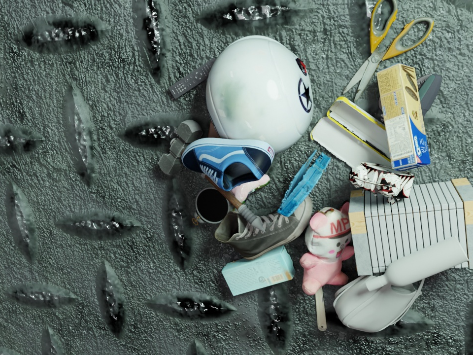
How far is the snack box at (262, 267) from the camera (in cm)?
114.7
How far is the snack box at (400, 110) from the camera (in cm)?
90.6
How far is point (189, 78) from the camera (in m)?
1.050
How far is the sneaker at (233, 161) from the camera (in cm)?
94.0
